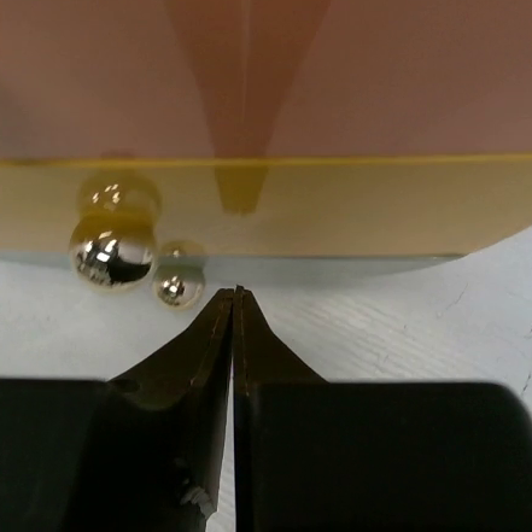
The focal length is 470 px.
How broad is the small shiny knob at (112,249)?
21 mm.

